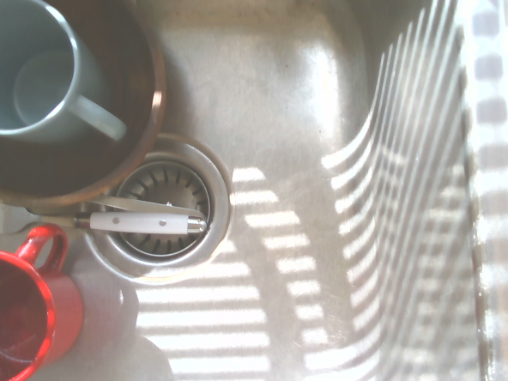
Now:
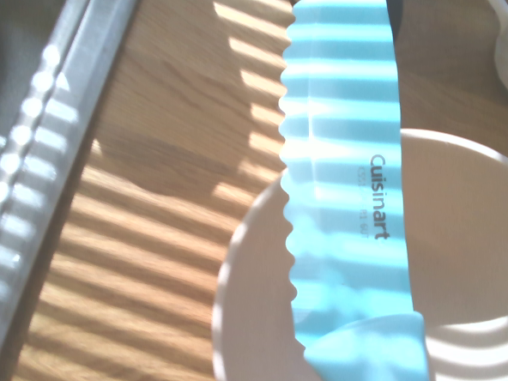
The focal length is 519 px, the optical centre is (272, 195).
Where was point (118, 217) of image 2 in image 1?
out of view
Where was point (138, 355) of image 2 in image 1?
out of view
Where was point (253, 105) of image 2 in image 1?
out of view
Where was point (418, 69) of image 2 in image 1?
out of view
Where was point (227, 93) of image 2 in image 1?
out of view
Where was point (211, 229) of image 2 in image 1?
out of view
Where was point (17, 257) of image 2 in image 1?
out of view
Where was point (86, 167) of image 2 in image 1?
out of view
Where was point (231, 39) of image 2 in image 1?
out of view
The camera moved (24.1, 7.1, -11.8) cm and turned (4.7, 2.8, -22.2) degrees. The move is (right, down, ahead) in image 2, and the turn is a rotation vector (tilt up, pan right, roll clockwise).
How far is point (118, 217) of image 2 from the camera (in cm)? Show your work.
In image 1: out of view, so can't triangulate
Estimated depth: about 33.9 cm
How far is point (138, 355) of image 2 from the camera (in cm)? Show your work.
In image 1: out of view, so can't triangulate
Estimated depth: about 32.8 cm
